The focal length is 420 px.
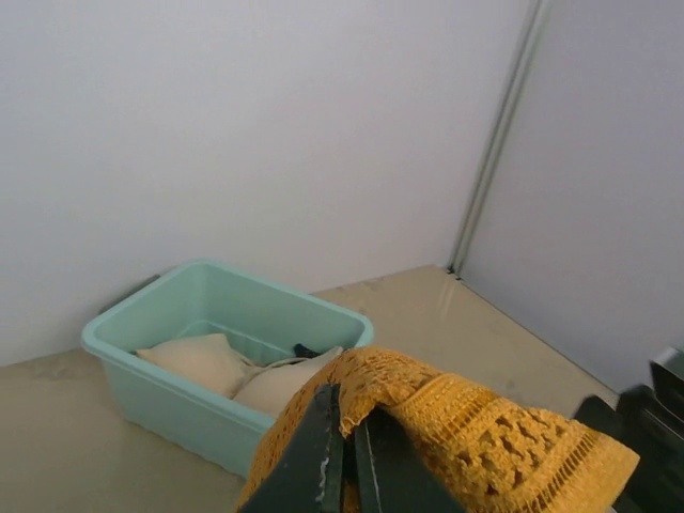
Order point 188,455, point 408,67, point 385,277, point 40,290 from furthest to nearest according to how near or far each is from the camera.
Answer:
point 385,277 > point 408,67 > point 40,290 > point 188,455

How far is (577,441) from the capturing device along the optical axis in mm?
75

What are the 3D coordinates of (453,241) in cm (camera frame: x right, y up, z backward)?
(26.9, 4.1, -102.3)

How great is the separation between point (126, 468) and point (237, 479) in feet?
0.418

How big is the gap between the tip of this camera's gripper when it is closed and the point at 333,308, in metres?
0.470

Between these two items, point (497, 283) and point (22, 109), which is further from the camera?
point (497, 283)

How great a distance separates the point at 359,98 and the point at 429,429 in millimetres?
656

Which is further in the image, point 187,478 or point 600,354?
point 600,354

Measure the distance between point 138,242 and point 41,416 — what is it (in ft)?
0.810

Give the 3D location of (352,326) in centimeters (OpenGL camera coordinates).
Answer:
(1.1, -9.1, -55.7)

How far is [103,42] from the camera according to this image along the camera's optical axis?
449 millimetres

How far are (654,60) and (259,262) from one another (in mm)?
722

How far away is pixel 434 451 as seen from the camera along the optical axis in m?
0.076

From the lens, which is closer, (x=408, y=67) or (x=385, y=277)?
(x=408, y=67)

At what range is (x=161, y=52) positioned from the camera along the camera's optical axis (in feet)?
1.586

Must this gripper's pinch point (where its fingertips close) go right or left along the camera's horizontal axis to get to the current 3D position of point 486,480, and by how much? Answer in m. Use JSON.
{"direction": "right", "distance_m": 0.023}

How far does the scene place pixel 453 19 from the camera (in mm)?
688

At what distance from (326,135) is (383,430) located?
0.640 meters

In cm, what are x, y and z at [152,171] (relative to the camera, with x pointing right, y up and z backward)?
(-25.2, 11.4, -54.7)

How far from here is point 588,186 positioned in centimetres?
77.4

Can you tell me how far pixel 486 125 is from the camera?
2.862ft

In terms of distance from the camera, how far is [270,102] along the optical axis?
1.930 feet

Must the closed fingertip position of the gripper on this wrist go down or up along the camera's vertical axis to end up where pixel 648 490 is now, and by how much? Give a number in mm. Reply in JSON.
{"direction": "down", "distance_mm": 82}

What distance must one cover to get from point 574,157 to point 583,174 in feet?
0.120

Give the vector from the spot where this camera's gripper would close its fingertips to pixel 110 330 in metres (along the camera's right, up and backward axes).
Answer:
(-0.272, -0.051, -0.387)

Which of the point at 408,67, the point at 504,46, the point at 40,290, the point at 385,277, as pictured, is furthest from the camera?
the point at 385,277

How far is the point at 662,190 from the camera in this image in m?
0.682
